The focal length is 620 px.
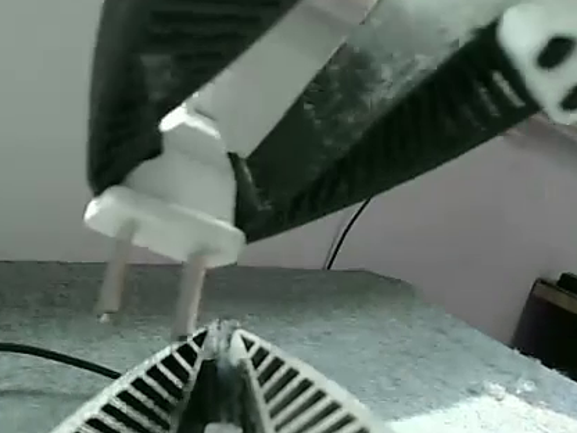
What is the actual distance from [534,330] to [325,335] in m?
0.899

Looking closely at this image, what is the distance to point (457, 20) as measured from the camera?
0.299 ft

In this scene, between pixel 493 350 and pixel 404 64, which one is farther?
pixel 493 350

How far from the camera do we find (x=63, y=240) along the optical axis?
1.396 feet

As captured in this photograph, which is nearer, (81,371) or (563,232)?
(81,371)

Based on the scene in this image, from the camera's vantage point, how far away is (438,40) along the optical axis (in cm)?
9.3

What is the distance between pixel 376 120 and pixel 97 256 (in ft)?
1.253

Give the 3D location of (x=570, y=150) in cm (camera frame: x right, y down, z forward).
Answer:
(45.8, -10.6, 105.3)

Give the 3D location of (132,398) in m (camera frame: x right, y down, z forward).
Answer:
(-0.026, 0.031, 0.104)

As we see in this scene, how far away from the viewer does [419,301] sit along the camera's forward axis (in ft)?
2.132

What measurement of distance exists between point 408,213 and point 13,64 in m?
0.515

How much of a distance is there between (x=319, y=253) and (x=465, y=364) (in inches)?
7.98

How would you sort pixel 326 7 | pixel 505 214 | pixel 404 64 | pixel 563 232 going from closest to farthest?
pixel 404 64
pixel 326 7
pixel 505 214
pixel 563 232

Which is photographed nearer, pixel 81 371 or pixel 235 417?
pixel 235 417

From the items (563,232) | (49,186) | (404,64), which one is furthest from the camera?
(563,232)

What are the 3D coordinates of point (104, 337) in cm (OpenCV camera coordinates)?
(-10.2, 6.7, 34.0)

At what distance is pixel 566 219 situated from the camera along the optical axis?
1.141m

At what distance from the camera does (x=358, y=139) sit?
0.336ft

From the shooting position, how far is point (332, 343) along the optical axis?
450 mm

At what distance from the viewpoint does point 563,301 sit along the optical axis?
1179 millimetres

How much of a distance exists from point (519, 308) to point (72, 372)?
0.986m

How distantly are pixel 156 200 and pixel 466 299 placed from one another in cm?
92.7

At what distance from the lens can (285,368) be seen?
11.1cm
